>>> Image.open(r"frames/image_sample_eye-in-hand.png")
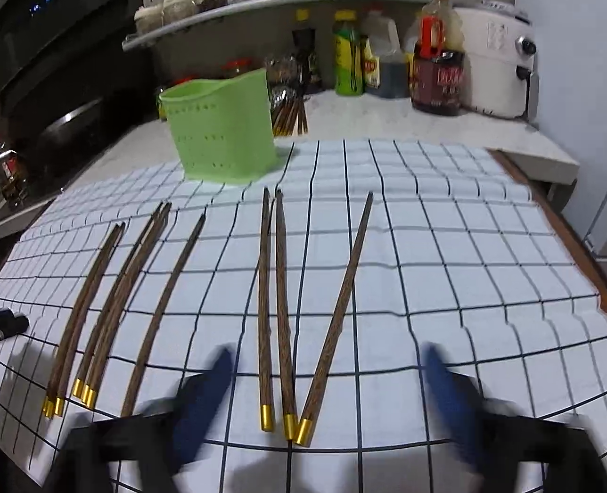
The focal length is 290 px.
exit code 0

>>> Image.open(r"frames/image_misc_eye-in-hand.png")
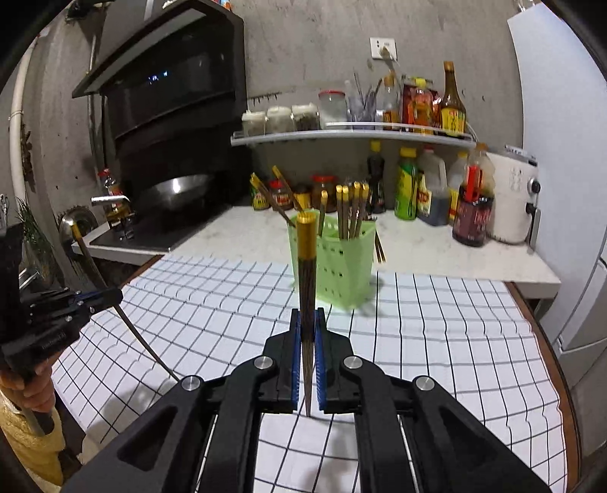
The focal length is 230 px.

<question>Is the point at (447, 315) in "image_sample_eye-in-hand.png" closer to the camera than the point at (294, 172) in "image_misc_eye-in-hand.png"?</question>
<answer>Yes.</answer>
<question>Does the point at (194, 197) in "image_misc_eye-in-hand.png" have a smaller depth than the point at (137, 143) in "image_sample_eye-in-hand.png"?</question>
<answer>No.</answer>
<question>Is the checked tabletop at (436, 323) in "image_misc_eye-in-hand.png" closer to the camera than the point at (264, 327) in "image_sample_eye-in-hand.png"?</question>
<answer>No.</answer>
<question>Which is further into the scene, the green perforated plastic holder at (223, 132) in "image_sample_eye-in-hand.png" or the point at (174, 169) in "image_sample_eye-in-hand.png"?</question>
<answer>point at (174, 169) in "image_sample_eye-in-hand.png"</answer>
